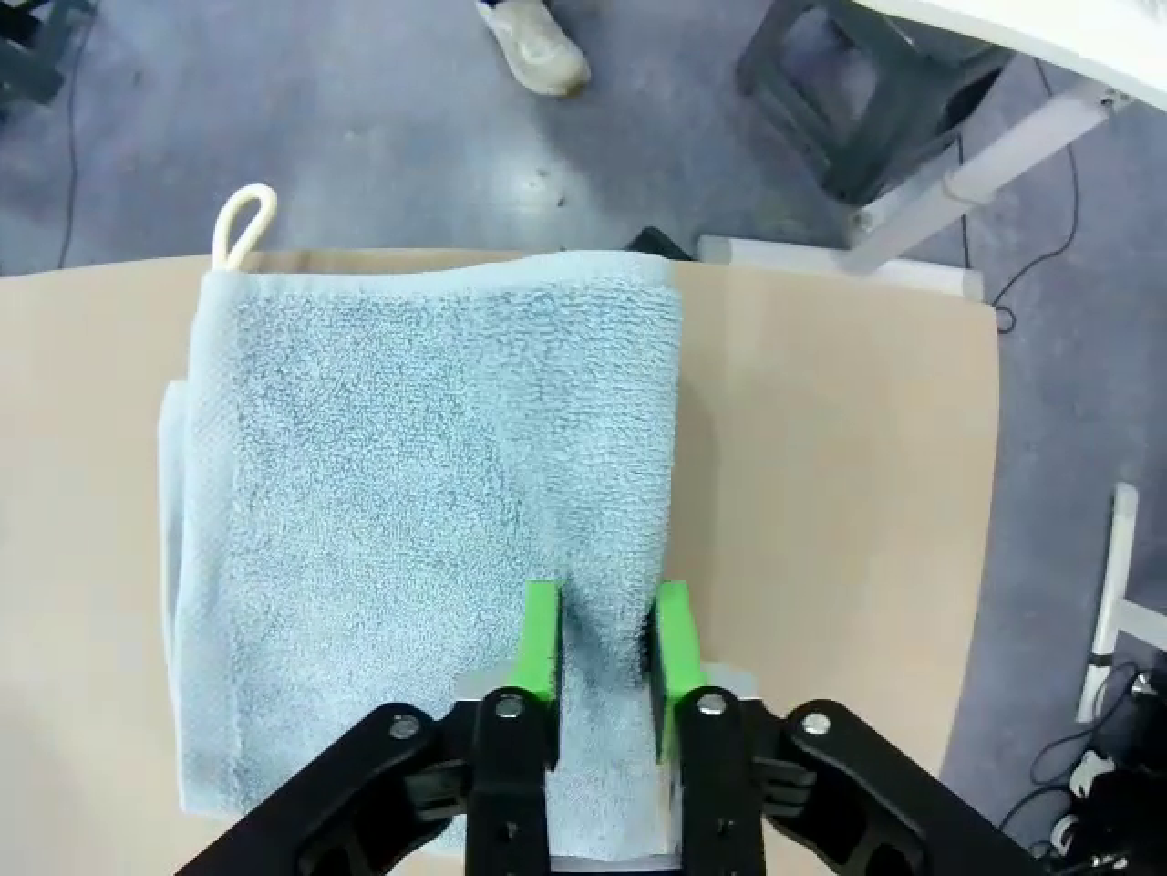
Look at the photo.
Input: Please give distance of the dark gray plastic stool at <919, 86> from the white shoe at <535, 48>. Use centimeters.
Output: Estimated: 63.3 cm.
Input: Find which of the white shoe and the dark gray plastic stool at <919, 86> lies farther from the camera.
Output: I think the white shoe.
